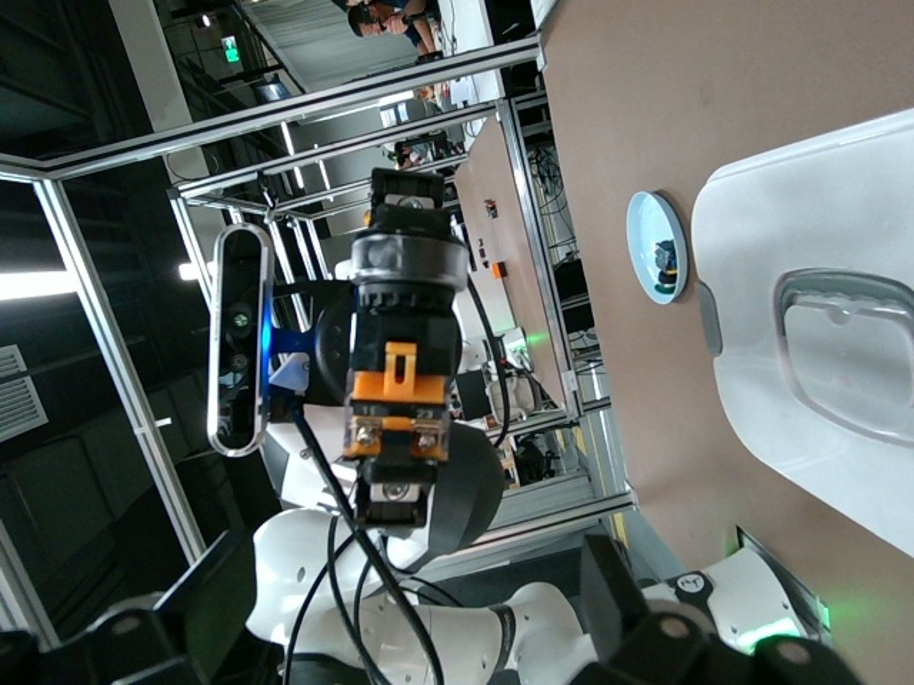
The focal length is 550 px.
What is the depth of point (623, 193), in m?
1.00
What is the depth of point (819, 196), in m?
0.30
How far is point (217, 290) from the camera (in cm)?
28.0
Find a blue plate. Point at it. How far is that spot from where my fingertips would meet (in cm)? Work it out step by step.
Where the fingertips would meet: pixel (424, 545), depth ≈ 16.4 cm
Blue plate: pixel (654, 229), depth ≈ 85.8 cm
Ahead = object depth − fingertip depth = 85.8 − 16.4 = 69.4 cm
Right of the fingertips ≈ 31.3 cm
Down from the fingertips ≈ -24.0 cm
Distance = √(ahead² + right² + down²) = √(69.4² + 31.3² + (-24.0)²) = 79.8 cm
